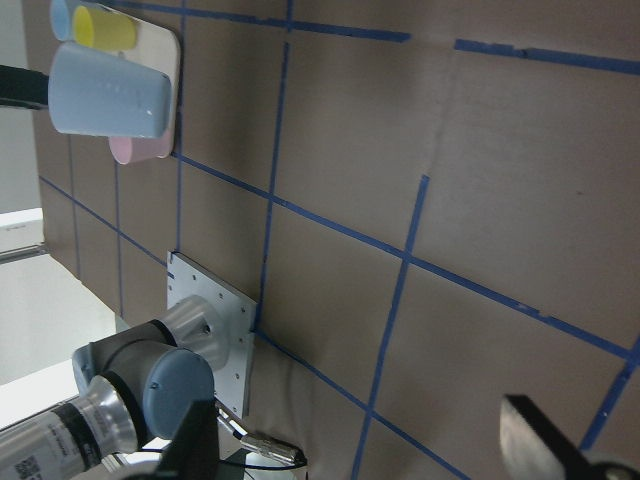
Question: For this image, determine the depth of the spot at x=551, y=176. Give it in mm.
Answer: 432 millimetres

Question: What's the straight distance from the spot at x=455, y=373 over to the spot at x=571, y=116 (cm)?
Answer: 30.9 centimetres

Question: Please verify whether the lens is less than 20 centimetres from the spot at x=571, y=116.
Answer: nope

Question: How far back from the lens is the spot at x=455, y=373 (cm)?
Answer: 55.1 centimetres

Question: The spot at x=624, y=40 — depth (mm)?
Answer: 372 millimetres

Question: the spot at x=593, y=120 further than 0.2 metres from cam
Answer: yep

